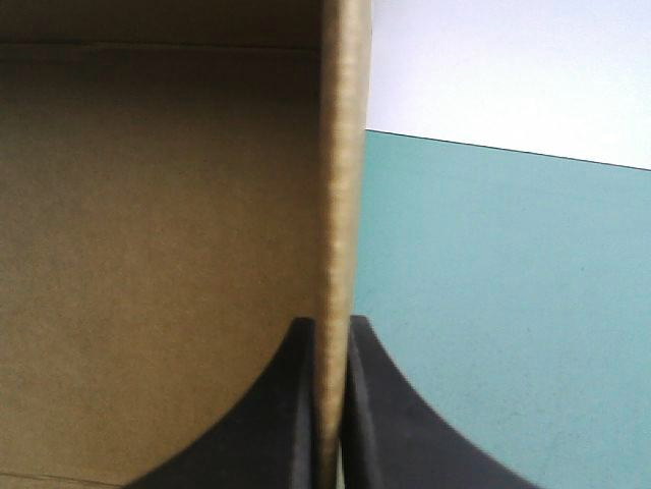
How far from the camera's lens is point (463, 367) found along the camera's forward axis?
447 mm

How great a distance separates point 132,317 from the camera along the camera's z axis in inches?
7.55

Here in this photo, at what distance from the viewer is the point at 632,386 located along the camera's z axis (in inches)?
16.84

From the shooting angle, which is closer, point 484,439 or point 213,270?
point 213,270

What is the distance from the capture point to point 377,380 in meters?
0.089

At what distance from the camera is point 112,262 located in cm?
19.0

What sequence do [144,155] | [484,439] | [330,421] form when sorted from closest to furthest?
[330,421] < [144,155] < [484,439]

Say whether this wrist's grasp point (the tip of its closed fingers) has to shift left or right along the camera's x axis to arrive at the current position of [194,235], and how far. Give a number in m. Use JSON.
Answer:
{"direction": "left", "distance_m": 0.049}

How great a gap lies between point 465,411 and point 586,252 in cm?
20.8

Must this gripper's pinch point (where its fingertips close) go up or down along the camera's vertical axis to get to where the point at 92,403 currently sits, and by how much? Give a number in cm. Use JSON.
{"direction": "down", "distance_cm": 3.9}

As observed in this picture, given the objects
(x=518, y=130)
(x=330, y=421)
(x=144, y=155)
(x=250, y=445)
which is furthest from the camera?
(x=518, y=130)

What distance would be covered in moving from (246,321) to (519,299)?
0.365 m

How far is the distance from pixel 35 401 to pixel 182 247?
8.9 cm

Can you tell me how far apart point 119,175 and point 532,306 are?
1.340 feet

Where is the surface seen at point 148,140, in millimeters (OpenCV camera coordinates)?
(-64, -29, 184)

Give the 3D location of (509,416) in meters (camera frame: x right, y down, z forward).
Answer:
(0.154, 0.162, 0.421)

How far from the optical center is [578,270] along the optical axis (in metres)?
0.494

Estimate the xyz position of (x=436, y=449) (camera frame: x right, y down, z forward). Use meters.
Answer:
(0.015, 0.031, 0.069)

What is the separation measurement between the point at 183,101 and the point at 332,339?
0.409ft

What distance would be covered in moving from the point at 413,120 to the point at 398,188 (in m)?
0.129

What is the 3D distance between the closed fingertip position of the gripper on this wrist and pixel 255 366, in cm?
7.5

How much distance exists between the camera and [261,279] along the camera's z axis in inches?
7.28

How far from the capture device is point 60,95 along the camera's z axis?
0.187 metres

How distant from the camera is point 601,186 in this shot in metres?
0.551

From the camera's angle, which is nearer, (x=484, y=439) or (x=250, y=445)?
(x=250, y=445)

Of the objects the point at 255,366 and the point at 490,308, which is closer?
the point at 255,366

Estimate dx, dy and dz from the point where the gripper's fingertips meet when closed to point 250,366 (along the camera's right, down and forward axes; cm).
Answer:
(-2.9, 2.2, 6.6)
